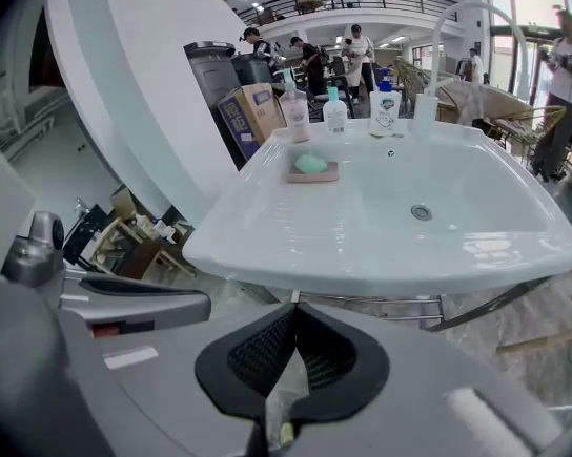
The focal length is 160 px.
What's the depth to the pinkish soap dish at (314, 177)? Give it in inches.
13.8 inches.

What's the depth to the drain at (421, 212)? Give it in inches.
14.0 inches.

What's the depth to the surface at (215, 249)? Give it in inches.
8.2 inches.

